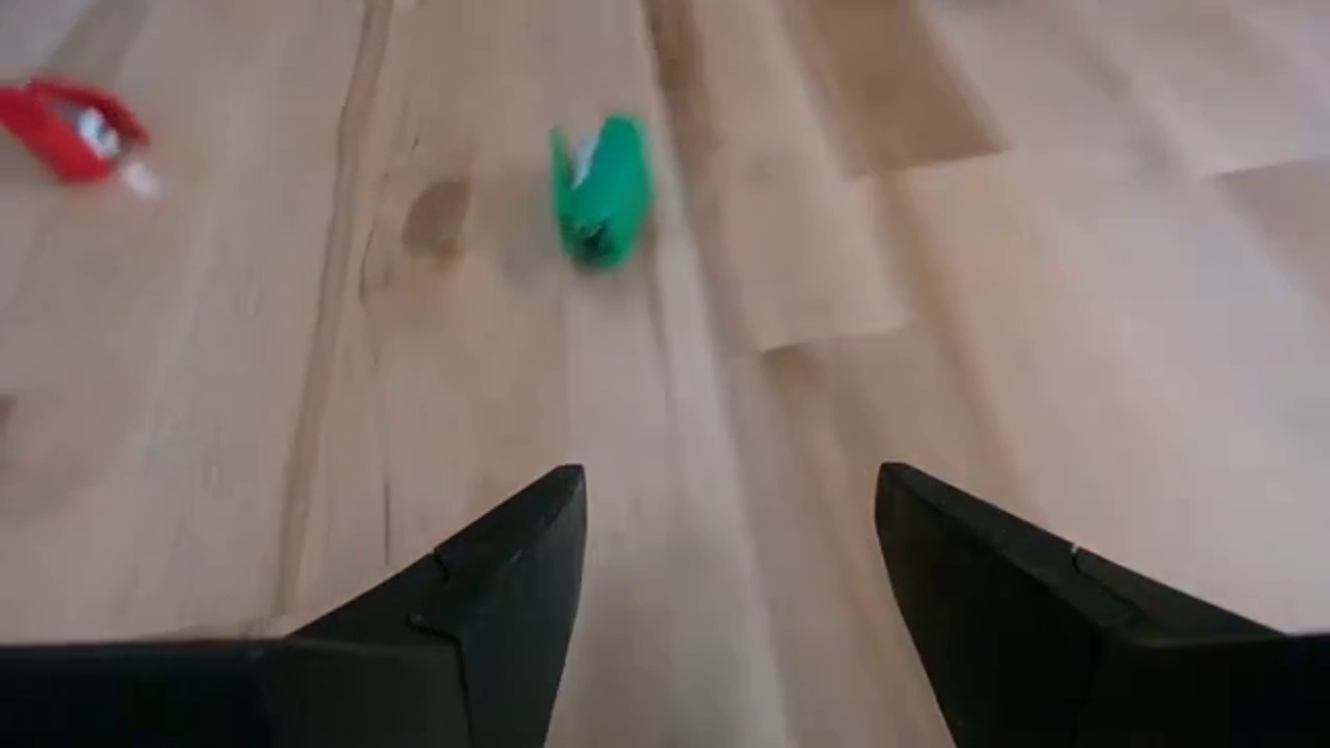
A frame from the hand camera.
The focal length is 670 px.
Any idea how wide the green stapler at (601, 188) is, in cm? 2.7
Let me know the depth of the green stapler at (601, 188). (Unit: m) 0.165
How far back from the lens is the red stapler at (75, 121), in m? 0.203
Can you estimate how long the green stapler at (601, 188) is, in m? 0.038
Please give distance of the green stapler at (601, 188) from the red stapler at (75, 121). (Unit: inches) 6.8
